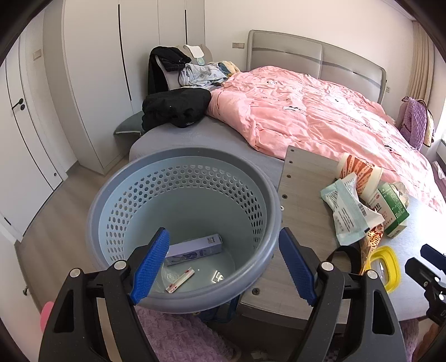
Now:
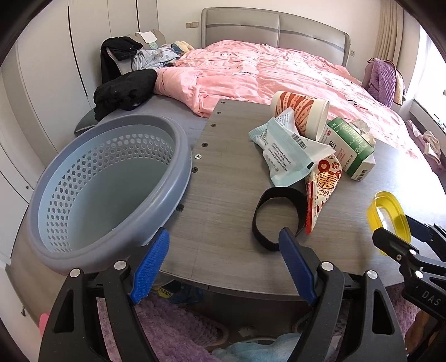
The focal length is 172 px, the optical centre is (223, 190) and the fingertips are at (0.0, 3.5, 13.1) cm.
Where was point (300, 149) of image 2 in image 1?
[362, 216]
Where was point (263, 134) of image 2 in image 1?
[333, 196]
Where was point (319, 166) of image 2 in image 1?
[370, 229]
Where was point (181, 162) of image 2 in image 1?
[279, 218]
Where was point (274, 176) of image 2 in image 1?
[339, 234]
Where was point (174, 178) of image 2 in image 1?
[275, 235]
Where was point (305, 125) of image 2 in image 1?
[363, 189]
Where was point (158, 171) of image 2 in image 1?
[224, 205]
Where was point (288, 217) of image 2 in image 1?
[344, 267]
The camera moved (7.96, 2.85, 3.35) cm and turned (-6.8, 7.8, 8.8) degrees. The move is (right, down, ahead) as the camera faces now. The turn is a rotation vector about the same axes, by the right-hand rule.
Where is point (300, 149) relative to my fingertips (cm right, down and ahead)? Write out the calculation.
In image 1: (362, 216)
Lens distortion: too large to triangulate
Depth by eye ≈ 15.9 cm
Right of the camera ≈ 7.8 cm
Down from the camera ≈ -4.2 cm
Offset = (right, down, depth) - fingertips = (7.8, -4.2, 15.9) - (0.0, 3.5, 13.1) = (7.8, -7.7, 2.8) cm
If I closed now, would that point be between the fingertips? no
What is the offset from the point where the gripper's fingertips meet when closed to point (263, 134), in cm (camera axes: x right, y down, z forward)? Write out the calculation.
In image 1: (333, 196)
Lens distortion: too large to triangulate
Depth by eye ≈ 21.4 cm
Right of the camera ≈ 5.2 cm
Down from the camera ≈ -7.3 cm
Offset = (right, down, depth) - fingertips = (5.2, -7.3, 21.4) - (0.0, 3.5, 13.1) = (5.2, -10.8, 8.3) cm
If I closed now, would that point be between the fingertips? no
